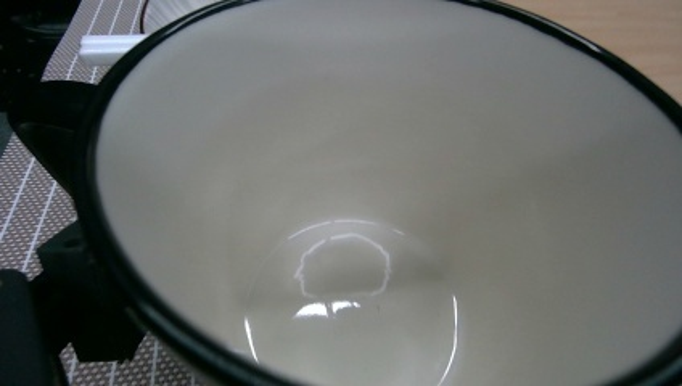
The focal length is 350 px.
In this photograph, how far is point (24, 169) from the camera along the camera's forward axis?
0.521 ft

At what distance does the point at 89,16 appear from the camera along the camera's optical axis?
0.233 metres

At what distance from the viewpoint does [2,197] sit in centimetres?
15.0

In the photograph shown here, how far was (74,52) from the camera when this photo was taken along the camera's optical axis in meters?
0.209

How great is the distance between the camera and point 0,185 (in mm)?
153

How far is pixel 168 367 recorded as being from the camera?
0.382ft

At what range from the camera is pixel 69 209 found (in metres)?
0.149

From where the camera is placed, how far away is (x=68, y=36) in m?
0.218

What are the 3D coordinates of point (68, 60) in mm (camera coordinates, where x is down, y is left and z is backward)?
(-79, 161, -205)

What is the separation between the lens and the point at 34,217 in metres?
0.145
